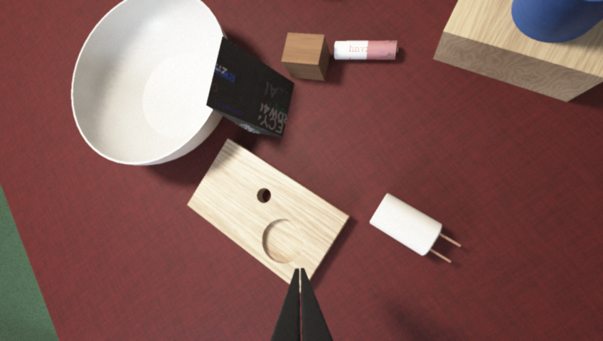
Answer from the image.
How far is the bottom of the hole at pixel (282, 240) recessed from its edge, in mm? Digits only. 6
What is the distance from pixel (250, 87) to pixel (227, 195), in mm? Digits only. 93
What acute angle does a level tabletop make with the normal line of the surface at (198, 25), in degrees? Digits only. 41
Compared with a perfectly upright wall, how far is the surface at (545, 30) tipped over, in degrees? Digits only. 0
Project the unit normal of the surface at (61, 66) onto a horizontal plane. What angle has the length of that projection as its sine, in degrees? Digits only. 0
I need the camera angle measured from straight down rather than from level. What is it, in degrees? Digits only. 16
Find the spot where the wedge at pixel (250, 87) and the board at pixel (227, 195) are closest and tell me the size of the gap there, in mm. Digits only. 15
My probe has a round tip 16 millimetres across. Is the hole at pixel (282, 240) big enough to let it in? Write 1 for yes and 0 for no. 1
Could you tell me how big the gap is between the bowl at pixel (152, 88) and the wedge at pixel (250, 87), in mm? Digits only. 6
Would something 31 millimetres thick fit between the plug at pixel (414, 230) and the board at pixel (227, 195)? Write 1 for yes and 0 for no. 0
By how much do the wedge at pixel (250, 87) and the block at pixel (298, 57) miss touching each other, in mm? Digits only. 5
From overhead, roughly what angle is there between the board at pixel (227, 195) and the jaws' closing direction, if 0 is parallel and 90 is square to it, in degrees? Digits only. 34
